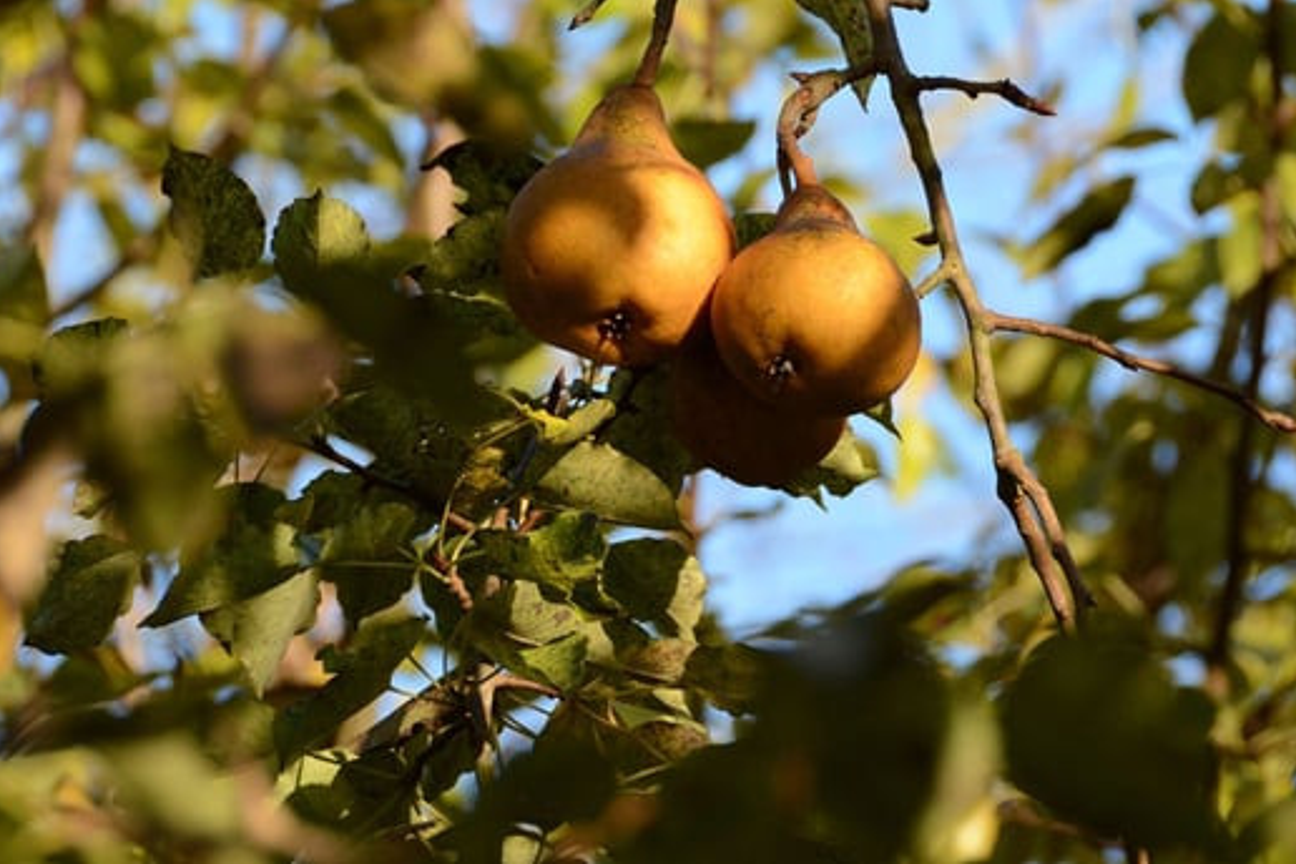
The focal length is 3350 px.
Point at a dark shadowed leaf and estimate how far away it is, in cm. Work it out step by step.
Pixel: (1113, 742)
Edges: (1026, 664), (1221, 840)
Size in the image = √((1221 − 1026)² + (840 − 664)²) = 263 px
True size ≈ 5.2 cm
Distance = focal length × true size ÷ size in the image = 3350 × 5.2 ÷ 263 = 66.2 cm
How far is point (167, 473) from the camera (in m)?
0.654
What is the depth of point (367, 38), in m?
0.868
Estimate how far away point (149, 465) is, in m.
0.655
